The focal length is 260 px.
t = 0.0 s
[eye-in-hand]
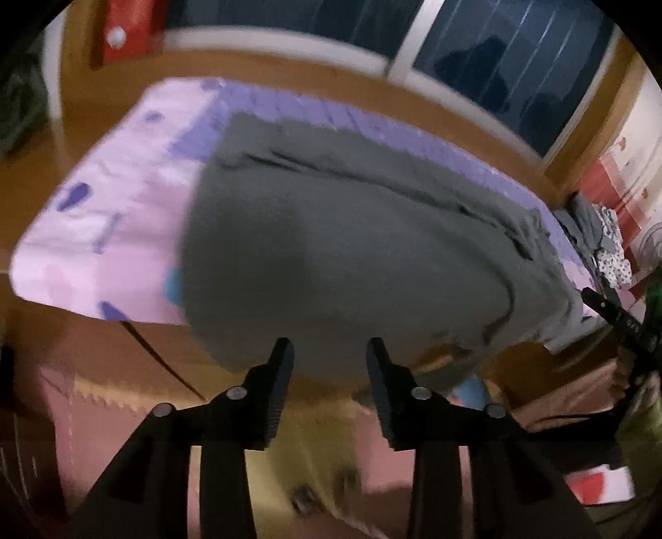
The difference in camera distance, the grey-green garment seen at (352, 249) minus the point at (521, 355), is -75.3 centimeters.
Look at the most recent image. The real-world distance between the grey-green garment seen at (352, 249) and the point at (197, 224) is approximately 11.8 centimeters.
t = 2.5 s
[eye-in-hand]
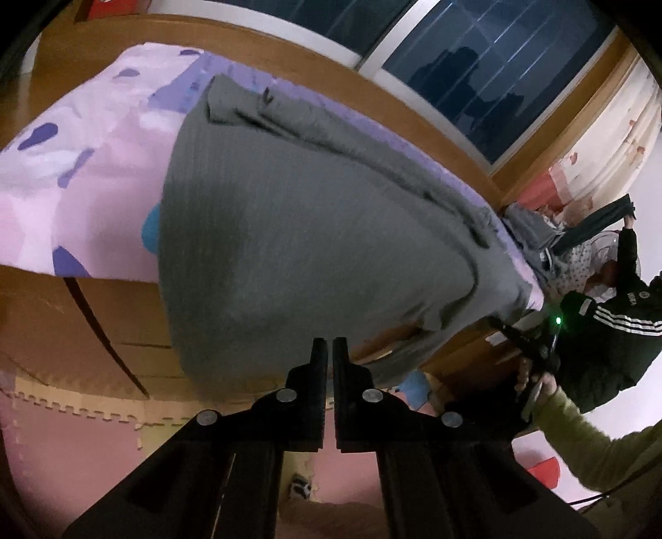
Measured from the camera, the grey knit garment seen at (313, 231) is 17.3 centimeters away.
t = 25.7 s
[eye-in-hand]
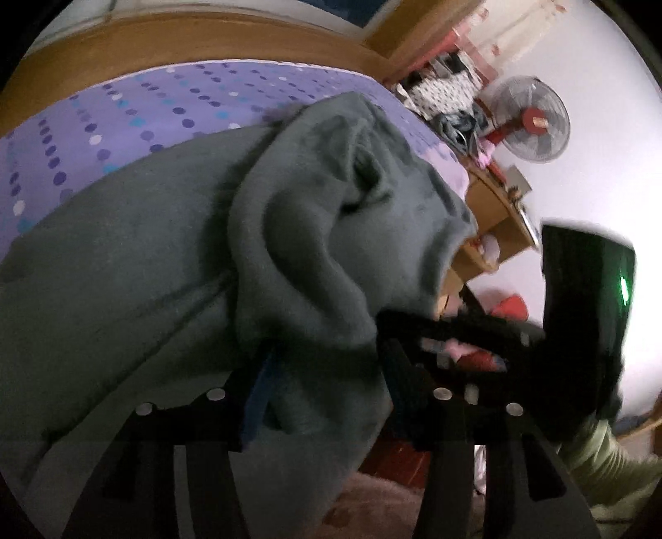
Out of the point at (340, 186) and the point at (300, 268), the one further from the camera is the point at (340, 186).
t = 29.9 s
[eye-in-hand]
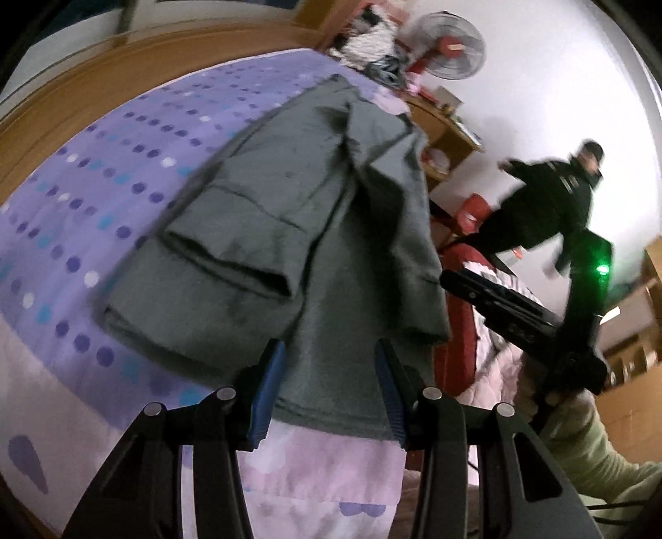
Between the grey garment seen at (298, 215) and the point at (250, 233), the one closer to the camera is the point at (250, 233).
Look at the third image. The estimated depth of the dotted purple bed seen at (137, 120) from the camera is 14.4 centimeters.
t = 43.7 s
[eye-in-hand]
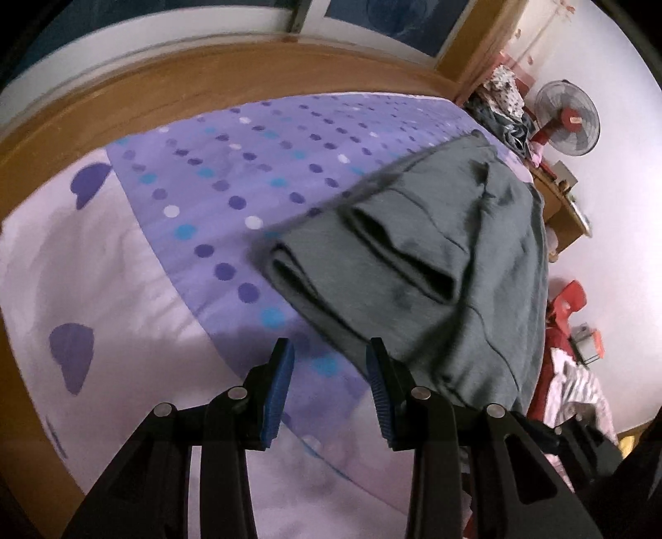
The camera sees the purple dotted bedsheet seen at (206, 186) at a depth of 16.6 centimeters.
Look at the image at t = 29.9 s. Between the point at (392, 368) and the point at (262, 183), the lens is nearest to the point at (392, 368).
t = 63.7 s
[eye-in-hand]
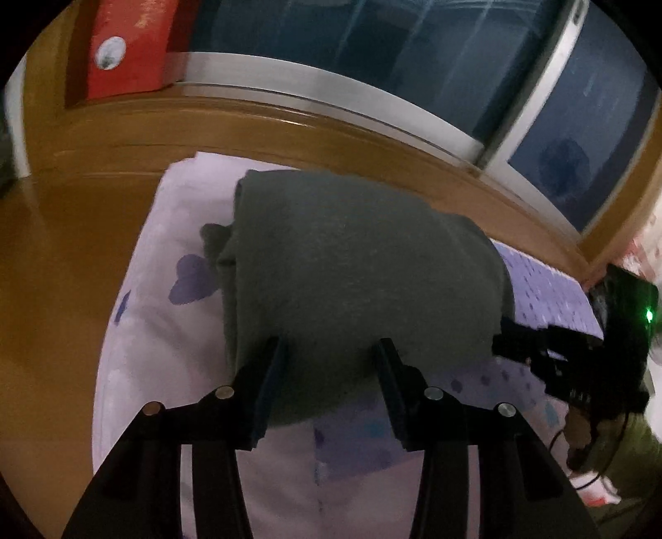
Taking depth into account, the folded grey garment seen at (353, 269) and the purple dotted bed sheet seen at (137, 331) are 13.3 centimeters apart.
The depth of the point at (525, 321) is 27.3 centimeters.
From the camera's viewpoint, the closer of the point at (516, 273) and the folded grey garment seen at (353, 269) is the folded grey garment seen at (353, 269).
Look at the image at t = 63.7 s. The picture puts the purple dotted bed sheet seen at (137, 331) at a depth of 11.8 centimeters.
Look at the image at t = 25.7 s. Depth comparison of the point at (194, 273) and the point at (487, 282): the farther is the point at (487, 282).
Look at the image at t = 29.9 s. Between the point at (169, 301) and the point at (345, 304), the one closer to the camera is the point at (169, 301).
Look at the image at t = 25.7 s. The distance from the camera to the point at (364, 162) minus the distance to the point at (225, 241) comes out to 7.8 centimeters.
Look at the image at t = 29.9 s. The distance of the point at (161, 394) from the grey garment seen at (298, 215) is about 15.7 centimeters.
